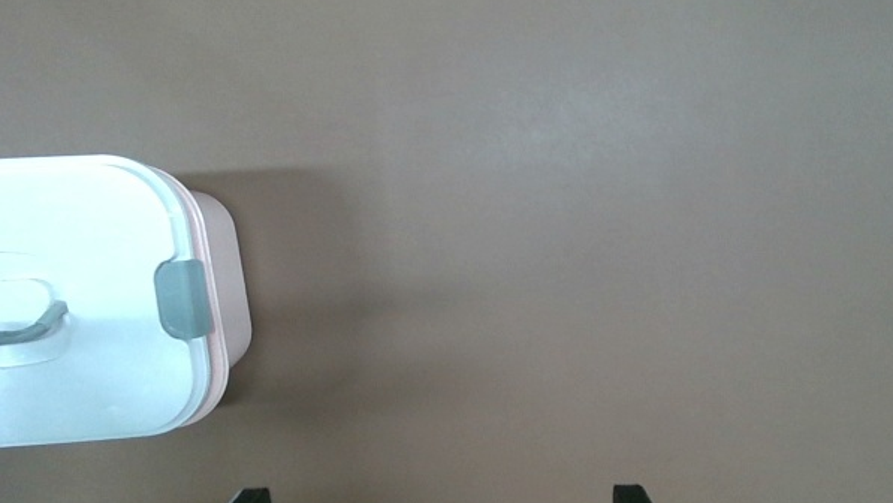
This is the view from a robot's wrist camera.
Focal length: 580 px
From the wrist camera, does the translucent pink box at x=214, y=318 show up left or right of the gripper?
I'd say left.

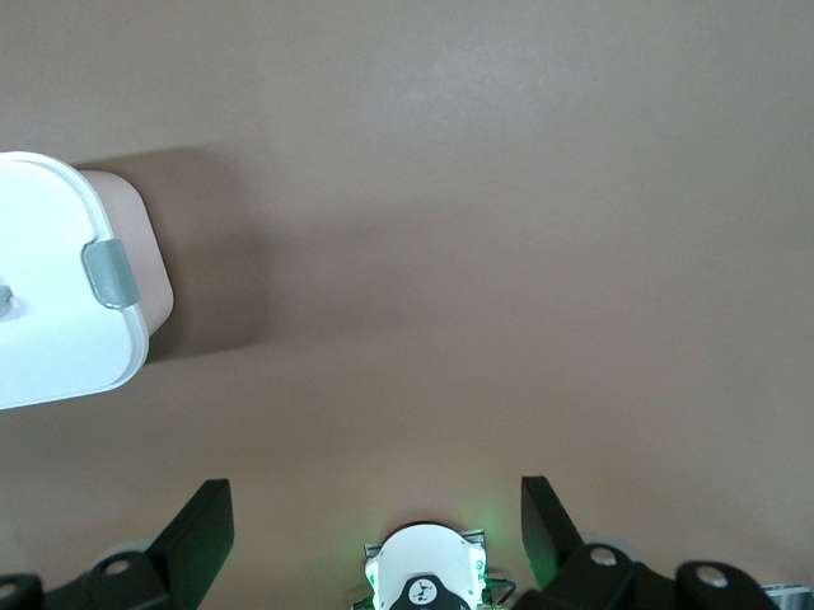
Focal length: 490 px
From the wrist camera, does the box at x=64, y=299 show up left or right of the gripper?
I'd say left.

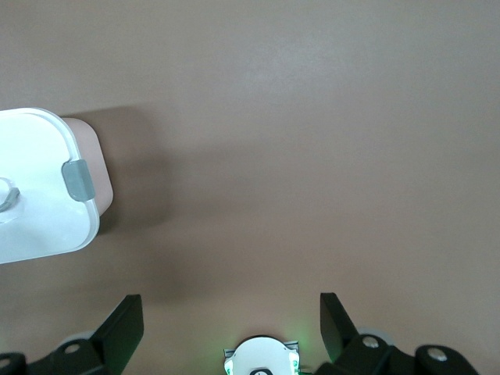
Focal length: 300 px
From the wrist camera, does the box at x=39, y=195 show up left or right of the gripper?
I'd say left.

